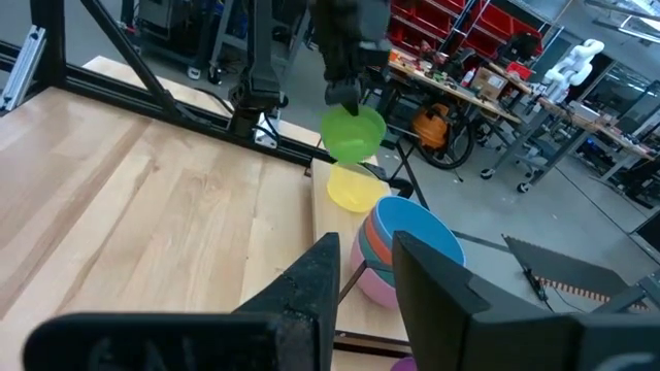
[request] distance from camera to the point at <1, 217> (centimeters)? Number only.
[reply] 40.7
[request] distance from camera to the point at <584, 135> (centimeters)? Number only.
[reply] 345.7
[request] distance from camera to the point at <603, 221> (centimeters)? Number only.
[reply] 415.9
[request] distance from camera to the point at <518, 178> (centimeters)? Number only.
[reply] 402.8
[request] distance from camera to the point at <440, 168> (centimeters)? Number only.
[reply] 334.0
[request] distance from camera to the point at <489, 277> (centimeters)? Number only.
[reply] 225.2
